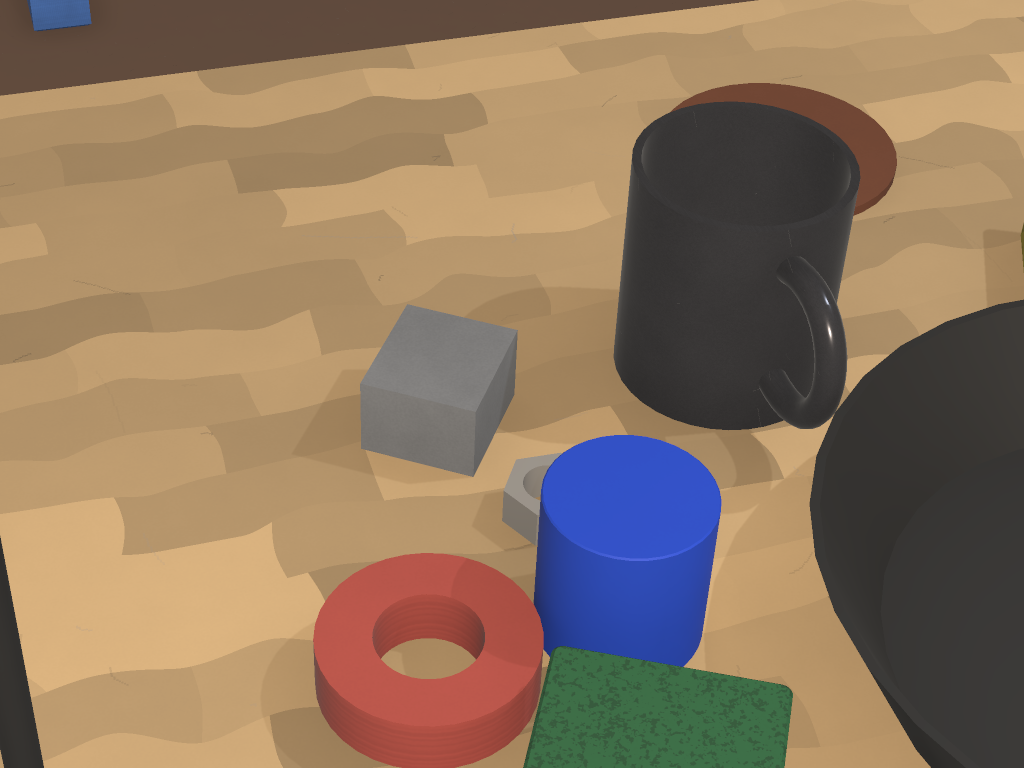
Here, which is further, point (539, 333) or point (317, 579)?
point (539, 333)

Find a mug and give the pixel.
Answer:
(736,283)

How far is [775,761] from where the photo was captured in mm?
506

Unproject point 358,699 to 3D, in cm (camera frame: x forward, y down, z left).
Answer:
(53.4, 8.6, 4.2)

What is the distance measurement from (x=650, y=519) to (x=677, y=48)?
0.346 metres

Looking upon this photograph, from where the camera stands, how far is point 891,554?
1.984 ft

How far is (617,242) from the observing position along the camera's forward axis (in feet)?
2.390

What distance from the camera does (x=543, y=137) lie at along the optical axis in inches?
30.70

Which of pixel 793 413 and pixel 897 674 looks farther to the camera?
pixel 793 413

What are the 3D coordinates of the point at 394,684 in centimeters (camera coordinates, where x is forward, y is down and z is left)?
(53.8, 8.3, 3.2)

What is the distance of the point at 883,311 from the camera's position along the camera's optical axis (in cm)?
70.3

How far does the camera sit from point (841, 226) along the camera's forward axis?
2.016 feet

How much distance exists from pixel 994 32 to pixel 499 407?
343 millimetres

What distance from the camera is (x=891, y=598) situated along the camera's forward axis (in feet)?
1.938

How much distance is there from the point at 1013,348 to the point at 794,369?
0.071 m

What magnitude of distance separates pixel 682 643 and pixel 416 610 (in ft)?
0.255

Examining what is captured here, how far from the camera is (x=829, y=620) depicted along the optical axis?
58.8 cm

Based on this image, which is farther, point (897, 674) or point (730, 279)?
point (730, 279)
